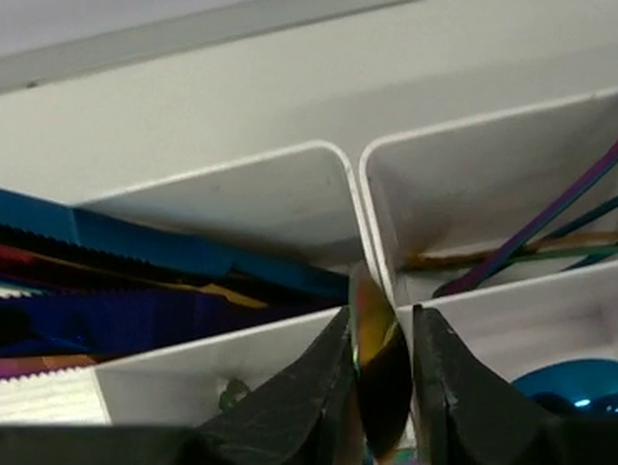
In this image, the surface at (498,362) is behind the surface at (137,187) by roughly 8.9 centimetres.
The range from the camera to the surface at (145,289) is 21.6 centimetres.
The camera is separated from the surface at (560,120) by 19.4 centimetres.
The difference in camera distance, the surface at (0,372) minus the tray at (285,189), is -3.8 centimetres.
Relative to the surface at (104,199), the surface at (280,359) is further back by 4.9 centimetres.
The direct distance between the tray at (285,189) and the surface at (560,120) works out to 9.1 centimetres.
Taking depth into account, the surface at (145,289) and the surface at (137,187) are 3.3 centimetres apart.
